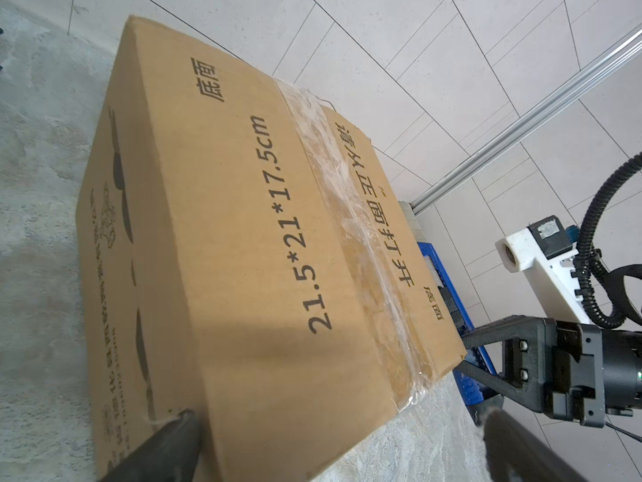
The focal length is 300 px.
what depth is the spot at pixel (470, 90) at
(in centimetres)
60.9 centimetres
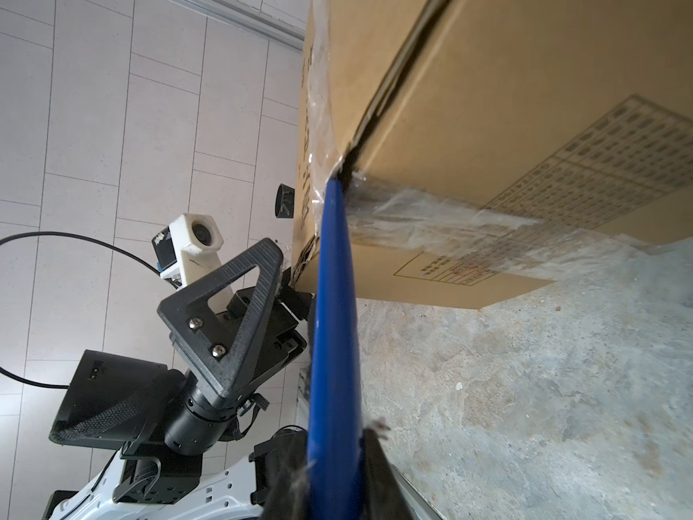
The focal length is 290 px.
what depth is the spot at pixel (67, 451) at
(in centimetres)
52.9 centimetres
